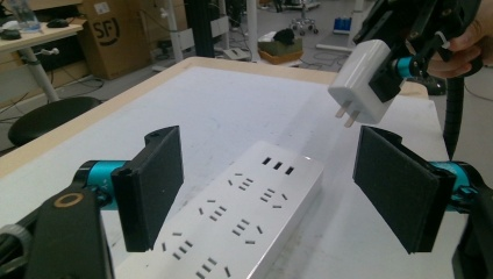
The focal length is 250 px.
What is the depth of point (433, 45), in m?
0.177
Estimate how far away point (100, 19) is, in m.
2.143
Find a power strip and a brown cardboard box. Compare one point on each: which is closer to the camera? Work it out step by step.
Power strip: pixel (223, 238), depth: about 20.2 cm
Brown cardboard box: pixel (113, 43), depth: about 229.7 cm
Depths: 20.2 < 229.7
Answer: power strip
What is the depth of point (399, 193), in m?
0.079
